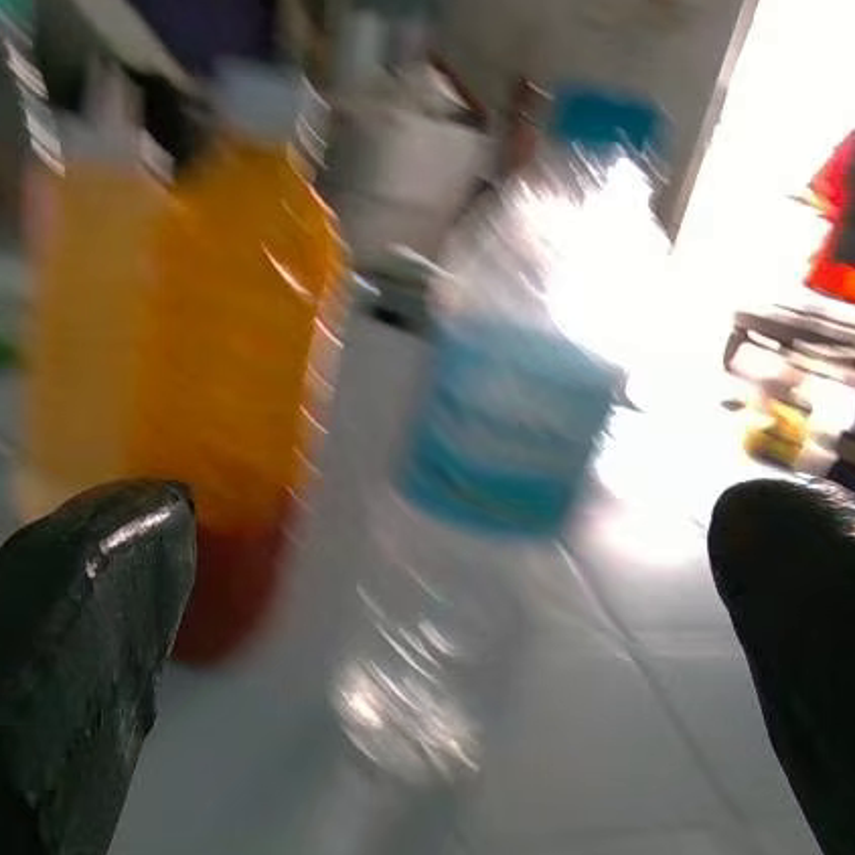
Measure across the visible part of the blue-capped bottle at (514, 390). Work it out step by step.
Real span ≈ 21.4 cm
Edges: (399, 775), (603, 94)
Span in the image = sqrt((603 - 399)^2 + (775 - 94)^2) = 711 px
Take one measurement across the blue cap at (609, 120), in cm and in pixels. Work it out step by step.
Real span ≈ 2.9 cm
Edges: (553, 110), (660, 130)
Span in the image = sqrt((660 - 553)^2 + (130 - 110)^2) = 109 px
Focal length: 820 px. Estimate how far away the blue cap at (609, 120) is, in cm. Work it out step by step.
Depth = focal length * real span / span in the image = 820 * 2.9 / 109 = 21.8 cm
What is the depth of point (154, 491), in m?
0.091
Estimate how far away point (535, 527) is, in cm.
22.0
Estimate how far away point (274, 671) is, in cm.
29.4
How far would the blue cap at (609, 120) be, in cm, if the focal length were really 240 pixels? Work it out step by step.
Depth = focal length * real span / span in the image = 240 * 2.9 / 109 = 6.4 cm
